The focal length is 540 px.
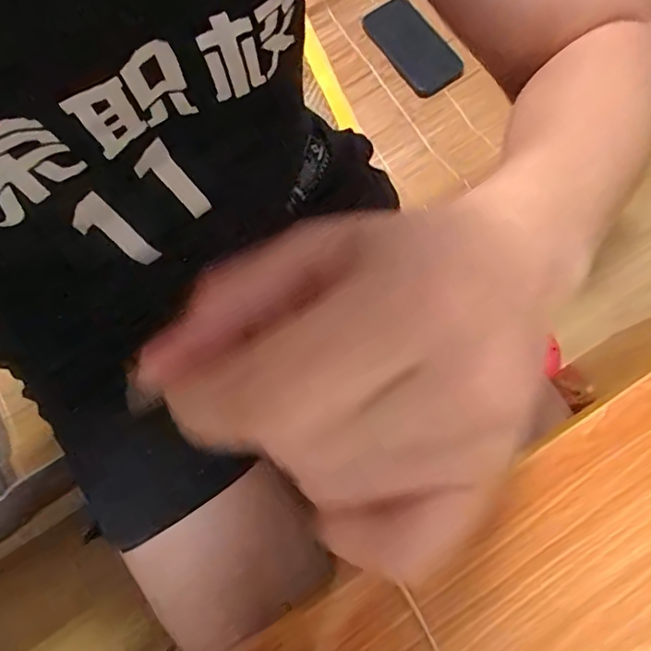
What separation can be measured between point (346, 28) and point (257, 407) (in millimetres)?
779

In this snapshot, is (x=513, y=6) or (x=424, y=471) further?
(x=513, y=6)

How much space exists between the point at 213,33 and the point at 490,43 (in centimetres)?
16.2

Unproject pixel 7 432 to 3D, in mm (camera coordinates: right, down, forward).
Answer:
(-365, 123, 626)

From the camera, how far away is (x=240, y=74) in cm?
31.2

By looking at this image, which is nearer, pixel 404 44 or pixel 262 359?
pixel 262 359

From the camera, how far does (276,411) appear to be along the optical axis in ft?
0.371

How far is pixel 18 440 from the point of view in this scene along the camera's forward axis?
2.049ft

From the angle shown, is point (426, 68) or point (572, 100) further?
point (426, 68)

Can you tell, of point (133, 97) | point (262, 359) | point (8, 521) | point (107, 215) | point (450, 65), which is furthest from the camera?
point (450, 65)

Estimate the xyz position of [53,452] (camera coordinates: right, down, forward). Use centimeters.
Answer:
(-31.5, 14.7, 63.1)

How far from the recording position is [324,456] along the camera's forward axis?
0.126 meters

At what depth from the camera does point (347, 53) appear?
740 mm

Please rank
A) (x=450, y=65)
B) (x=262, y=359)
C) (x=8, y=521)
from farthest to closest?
(x=450, y=65), (x=8, y=521), (x=262, y=359)

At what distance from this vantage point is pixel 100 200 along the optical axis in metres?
0.353

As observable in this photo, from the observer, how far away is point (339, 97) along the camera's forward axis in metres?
0.645

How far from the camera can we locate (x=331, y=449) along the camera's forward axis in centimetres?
12.3

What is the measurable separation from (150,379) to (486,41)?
0.963ft

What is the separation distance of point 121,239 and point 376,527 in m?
0.311

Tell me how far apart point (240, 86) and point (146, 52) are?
6.5 centimetres

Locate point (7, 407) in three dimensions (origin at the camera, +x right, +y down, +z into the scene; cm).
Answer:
(-37.1, 9.6, 63.5)

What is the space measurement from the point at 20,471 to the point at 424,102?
0.675m

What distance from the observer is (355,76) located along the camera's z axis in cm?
74.6
